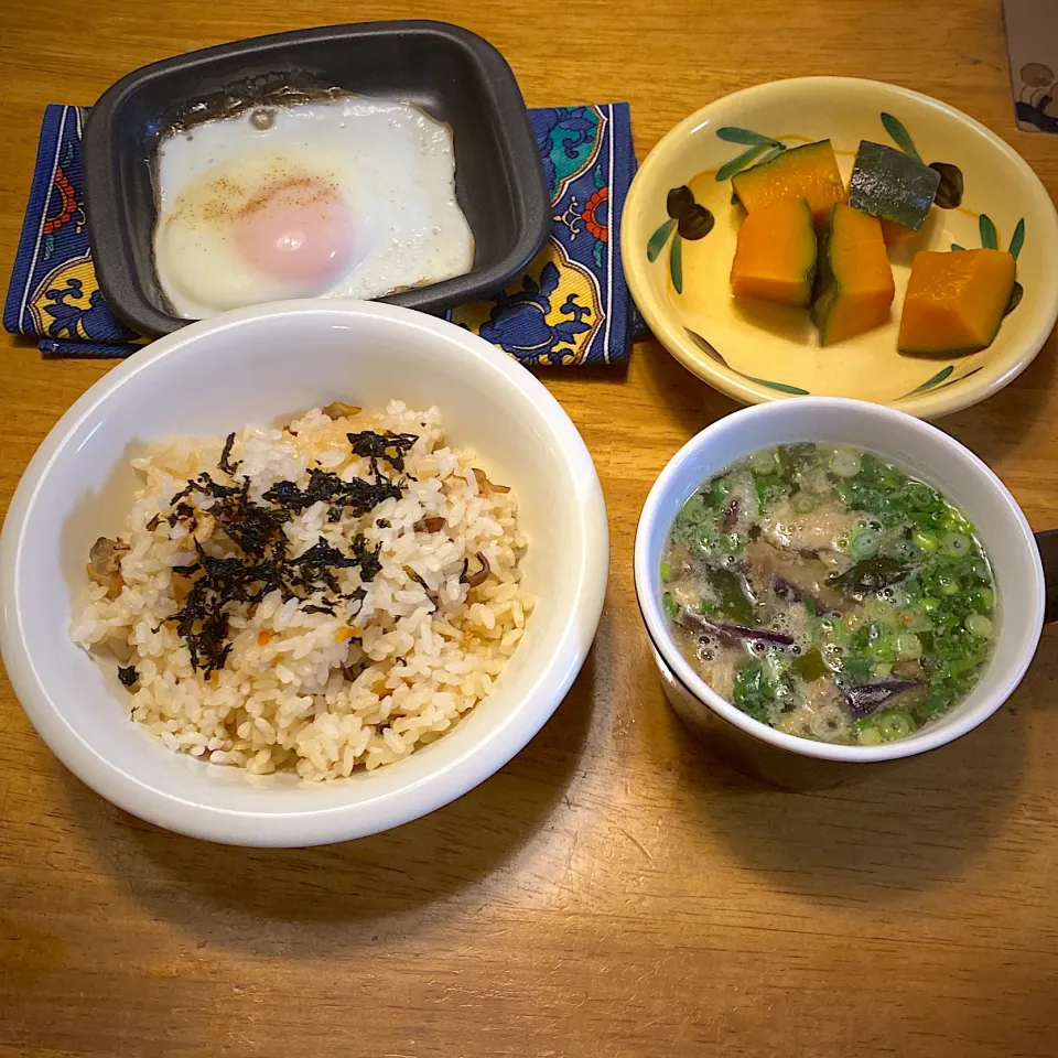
Prompt: Width across the rice with seaweed near (310, 592), please.
[1] 3.0 centimetres
[2] 23.5 centimetres
[3] 5.9 centimetres
[4] 11.8 centimetres
Response: [4] 11.8 centimetres

Prompt: Held next to each other, which is bigger, the black square baking dish near (315, 71) or the blue patterned cloth near (515, 319)?
[1] the blue patterned cloth
[2] the black square baking dish
Response: [1] the blue patterned cloth

Prompt: between the white ceramic bowl near (909, 456) and the pumpkin chunk with green skin near (851, 277) which is further from camera
[1] the pumpkin chunk with green skin
[2] the white ceramic bowl
Response: [1] the pumpkin chunk with green skin

Prompt: How wide must the gripper open to fit around the white ceramic bowl near (909, 456)?
[1] 5.3 centimetres
[2] 10.0 centimetres
Response: [2] 10.0 centimetres

Prompt: The pumpkin chunk with green skin near (851, 277) — how wide is it in reality?
[1] 2.3 centimetres
[2] 1.1 centimetres
[3] 0.5 centimetres
[4] 0.2 centimetres
Response: [1] 2.3 centimetres

Prompt: Distance between the black square baking dish near (315, 71) and the rice with seaweed near (310, 592) please
[1] 21.2 centimetres
[2] 37.4 centimetres
Response: [1] 21.2 centimetres

